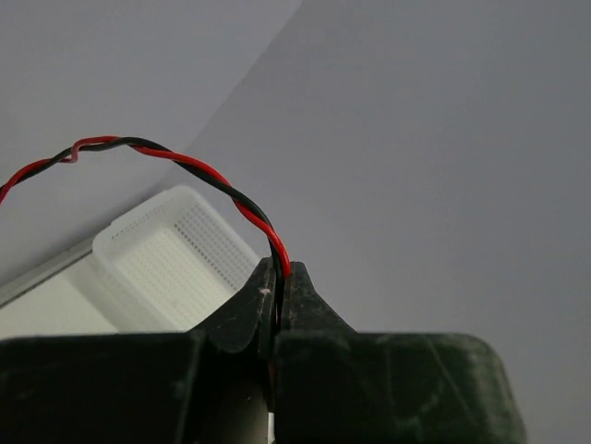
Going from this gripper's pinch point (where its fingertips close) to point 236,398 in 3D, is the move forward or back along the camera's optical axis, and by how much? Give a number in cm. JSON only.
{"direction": "back", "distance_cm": 9.4}

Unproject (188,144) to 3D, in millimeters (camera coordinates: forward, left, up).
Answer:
(695, 211, 159)

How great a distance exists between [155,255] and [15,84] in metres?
0.507

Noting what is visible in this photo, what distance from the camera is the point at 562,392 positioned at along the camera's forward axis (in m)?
0.674

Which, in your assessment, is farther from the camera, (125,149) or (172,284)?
(172,284)

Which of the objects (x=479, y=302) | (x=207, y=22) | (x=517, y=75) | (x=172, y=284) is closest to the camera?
(x=207, y=22)

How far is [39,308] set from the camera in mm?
539

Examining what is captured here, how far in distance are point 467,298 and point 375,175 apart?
0.284 metres

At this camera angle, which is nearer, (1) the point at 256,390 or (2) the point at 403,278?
(1) the point at 256,390

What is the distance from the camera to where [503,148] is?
0.524 m

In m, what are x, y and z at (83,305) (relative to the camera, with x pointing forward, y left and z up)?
(0.585, 0.351, -0.128)

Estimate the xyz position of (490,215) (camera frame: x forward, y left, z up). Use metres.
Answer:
(0.572, -0.307, 0.019)

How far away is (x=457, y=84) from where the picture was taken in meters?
0.505

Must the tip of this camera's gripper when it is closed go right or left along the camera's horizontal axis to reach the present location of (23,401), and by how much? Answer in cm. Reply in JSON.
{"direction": "left", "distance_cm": 1.8}

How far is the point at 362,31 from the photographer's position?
1.676 ft

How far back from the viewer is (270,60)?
57.1cm

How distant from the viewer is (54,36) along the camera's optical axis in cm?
23.5

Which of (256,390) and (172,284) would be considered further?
(172,284)

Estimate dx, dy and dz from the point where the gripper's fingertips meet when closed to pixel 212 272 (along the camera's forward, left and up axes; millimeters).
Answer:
(643, 181, -83)

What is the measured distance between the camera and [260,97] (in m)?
0.607

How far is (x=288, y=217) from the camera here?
2.306 ft

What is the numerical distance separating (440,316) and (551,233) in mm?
241

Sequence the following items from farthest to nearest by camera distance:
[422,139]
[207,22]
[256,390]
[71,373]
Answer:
[422,139], [207,22], [256,390], [71,373]

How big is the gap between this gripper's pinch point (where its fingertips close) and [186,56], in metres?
0.336

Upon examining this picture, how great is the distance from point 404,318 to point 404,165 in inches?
12.47

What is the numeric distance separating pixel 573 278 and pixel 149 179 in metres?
0.756

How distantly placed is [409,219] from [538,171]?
0.656 ft
